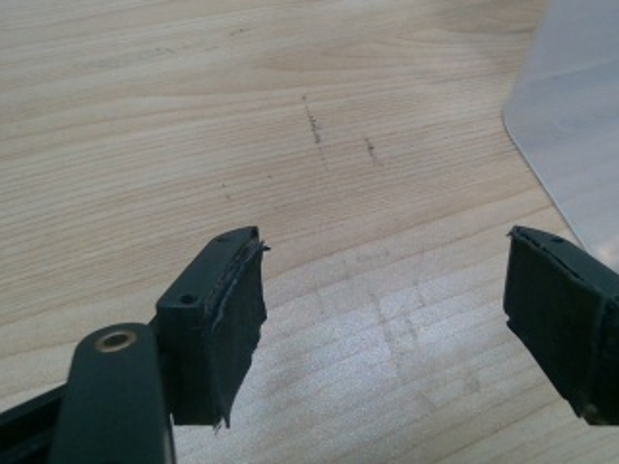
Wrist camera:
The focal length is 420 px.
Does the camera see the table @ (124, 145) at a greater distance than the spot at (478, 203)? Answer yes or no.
yes
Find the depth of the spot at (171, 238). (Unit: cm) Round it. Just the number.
18
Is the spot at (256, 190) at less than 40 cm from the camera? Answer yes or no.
yes
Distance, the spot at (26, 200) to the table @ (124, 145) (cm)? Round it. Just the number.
5
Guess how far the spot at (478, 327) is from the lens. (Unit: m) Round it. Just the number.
0.15
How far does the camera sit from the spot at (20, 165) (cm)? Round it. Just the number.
20
